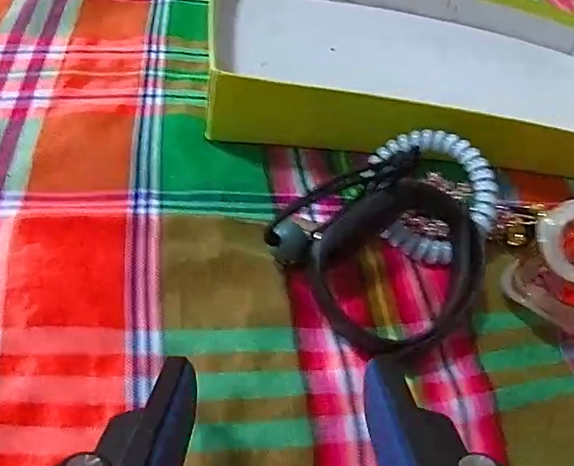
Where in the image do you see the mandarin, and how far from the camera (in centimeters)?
I can't spot any mandarin.

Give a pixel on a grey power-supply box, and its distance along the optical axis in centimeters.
The camera can't see the grey power-supply box from here.

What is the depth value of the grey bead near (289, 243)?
I'd say 16.8 cm.

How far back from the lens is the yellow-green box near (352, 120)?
20.2 cm.

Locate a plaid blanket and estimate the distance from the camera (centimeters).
(20, 183), 17.4 cm

